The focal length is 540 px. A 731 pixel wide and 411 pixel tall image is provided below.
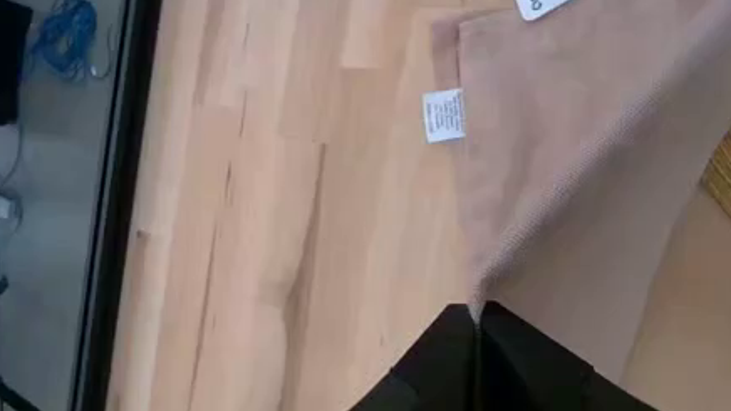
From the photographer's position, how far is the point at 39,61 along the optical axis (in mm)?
2233

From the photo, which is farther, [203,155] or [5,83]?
[5,83]

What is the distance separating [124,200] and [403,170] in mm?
254

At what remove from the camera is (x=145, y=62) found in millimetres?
444

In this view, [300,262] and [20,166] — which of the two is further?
[20,166]

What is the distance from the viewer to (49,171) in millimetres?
2162

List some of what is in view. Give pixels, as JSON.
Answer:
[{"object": "beige napkin", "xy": [606, 148]}]

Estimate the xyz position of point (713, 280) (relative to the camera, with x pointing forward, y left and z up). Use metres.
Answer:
(0.215, -0.149, -0.032)

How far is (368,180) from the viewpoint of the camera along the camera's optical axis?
1.055 feet

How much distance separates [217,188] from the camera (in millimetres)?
395

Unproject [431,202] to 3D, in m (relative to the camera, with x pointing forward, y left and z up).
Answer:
(0.296, -0.037, 0.002)

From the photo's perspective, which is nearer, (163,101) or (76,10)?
(163,101)

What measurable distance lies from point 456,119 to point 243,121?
16.1 cm

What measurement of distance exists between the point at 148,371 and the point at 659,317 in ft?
1.21

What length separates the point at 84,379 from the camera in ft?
1.49

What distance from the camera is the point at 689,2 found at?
0.23m

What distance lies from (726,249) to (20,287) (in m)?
2.55

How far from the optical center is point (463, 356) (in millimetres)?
77
